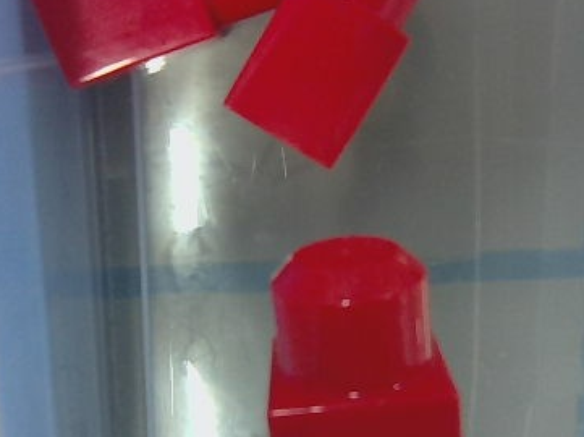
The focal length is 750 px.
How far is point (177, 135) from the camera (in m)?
0.218
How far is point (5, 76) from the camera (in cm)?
17.4
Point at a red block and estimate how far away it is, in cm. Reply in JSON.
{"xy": [364, 405], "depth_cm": 11.7}
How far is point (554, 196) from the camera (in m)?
0.228
